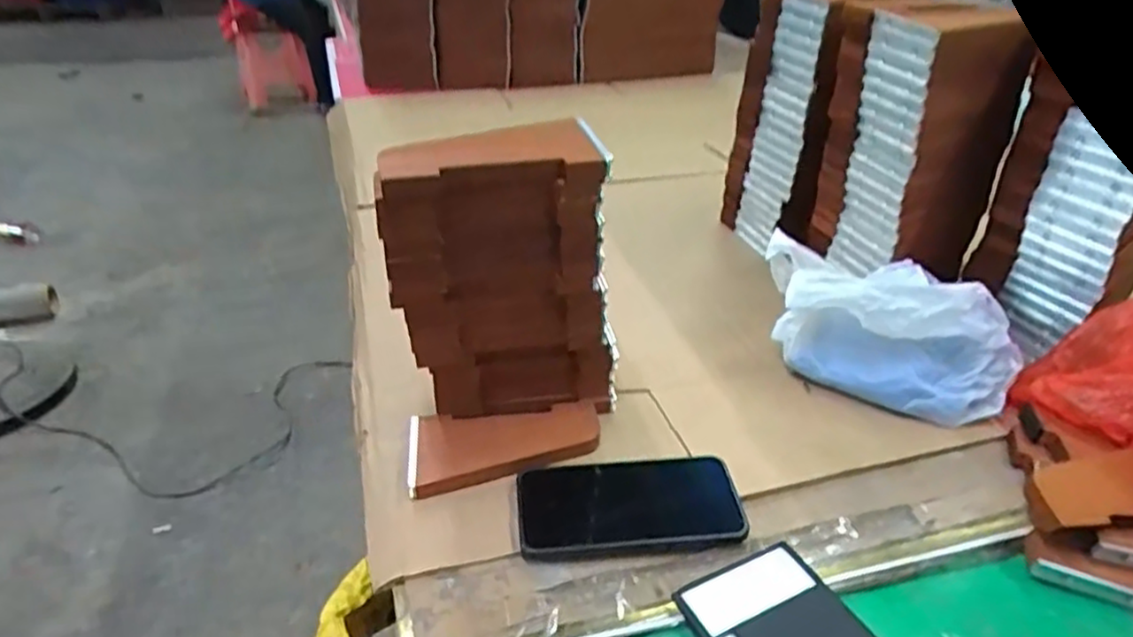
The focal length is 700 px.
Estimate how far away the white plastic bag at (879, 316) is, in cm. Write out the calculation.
Edges: (772, 280), (1022, 363)
Real span parallel to the image plane ≈ 23.5 cm
Span in the image = √((1022 − 772)² + (363 − 280)²) = 263 px
Distance from the camera = focal length × real span / span in the image = 700 × 23.5 / 263 = 62.5 cm
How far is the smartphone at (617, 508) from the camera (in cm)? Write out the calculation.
Edges: (517, 519), (740, 500)
Real span parallel to the image plane ≈ 16.4 cm
Span in the image = √((740 − 517)² + (519 − 500)²) = 224 px
Distance from the camera = focal length × real span / span in the image = 700 × 16.4 / 224 = 51.2 cm
